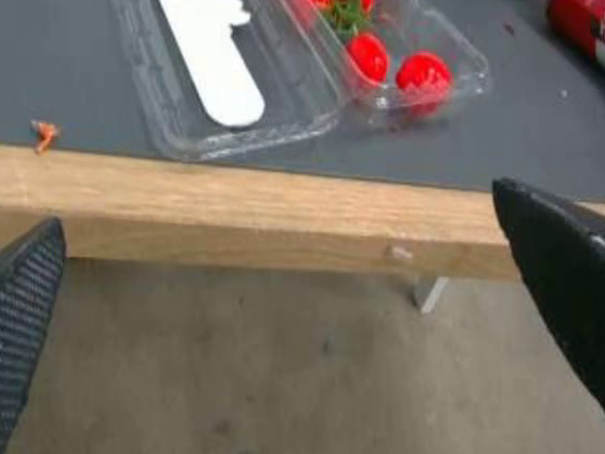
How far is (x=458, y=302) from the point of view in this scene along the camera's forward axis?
1377 mm

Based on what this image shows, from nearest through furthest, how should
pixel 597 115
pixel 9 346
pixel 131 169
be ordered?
pixel 9 346
pixel 131 169
pixel 597 115

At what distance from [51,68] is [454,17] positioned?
32.7 centimetres

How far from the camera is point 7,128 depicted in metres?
0.224

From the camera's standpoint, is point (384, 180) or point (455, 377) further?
point (455, 377)

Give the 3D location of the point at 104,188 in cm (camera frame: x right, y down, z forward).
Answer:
(-8.9, -1.3, 22.2)

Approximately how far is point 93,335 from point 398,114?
849 millimetres

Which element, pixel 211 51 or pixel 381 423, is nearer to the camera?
pixel 211 51

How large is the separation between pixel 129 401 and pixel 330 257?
0.783 metres

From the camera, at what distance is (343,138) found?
0.956 feet

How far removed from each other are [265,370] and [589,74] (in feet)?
2.496

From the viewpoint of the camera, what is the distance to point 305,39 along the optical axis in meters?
0.306

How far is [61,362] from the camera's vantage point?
92.7 centimetres

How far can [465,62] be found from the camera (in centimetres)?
32.8

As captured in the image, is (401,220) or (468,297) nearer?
(401,220)

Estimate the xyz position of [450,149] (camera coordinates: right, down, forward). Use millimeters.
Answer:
(87, -35, 319)

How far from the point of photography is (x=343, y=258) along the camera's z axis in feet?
0.842

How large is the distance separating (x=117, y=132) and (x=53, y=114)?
0.106 ft

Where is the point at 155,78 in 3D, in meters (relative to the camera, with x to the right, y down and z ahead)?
(-0.080, -0.061, 0.270)

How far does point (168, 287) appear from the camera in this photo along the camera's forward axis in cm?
110.9

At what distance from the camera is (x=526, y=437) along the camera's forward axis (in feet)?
3.924

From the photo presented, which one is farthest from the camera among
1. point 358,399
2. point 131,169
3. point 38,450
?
point 358,399
